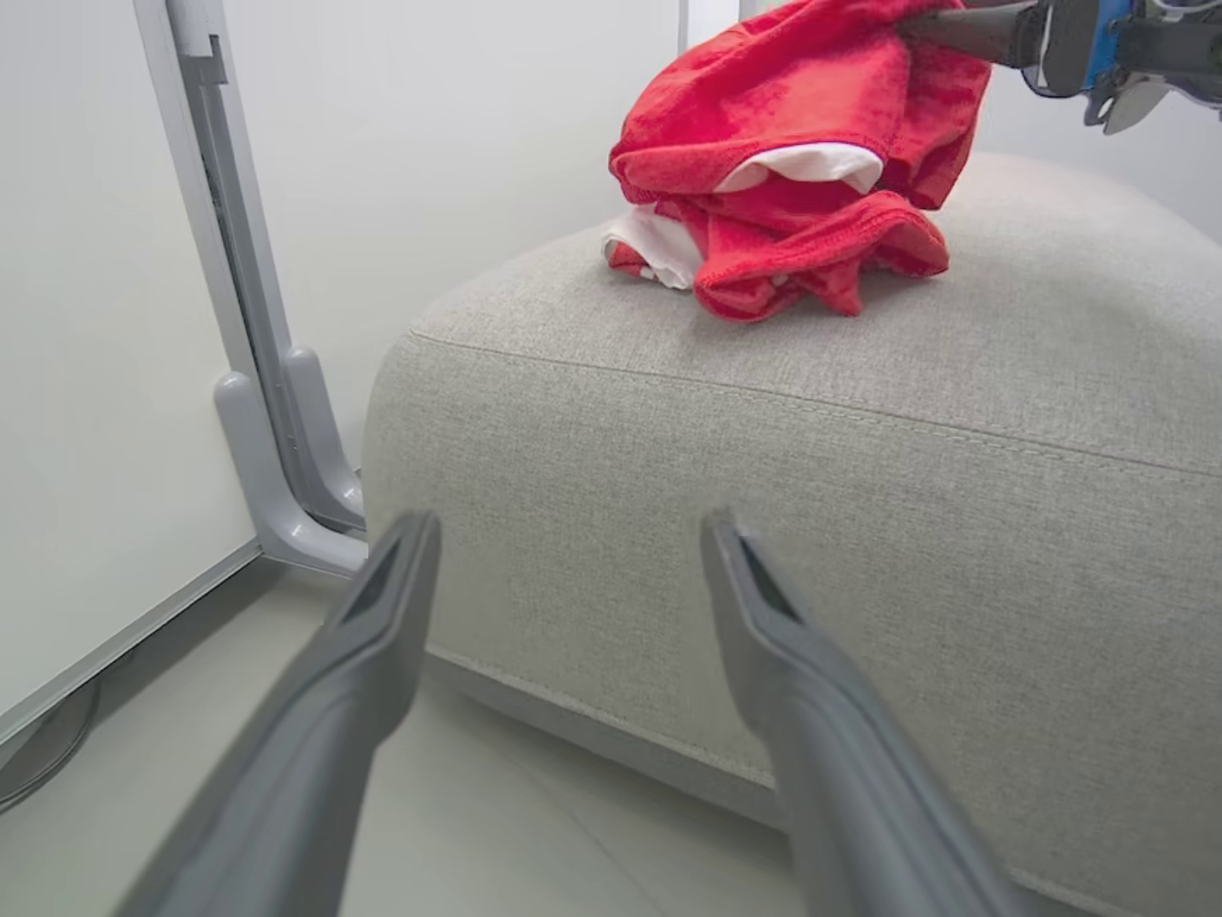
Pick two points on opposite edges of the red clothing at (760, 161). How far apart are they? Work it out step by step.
Real size: about 18.5 cm
Endpoints: (608, 161), (967, 161)
Size in the image = 967 - 608 = 359 px
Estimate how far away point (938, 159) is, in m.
0.346
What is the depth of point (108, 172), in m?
0.471
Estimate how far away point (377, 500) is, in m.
0.448
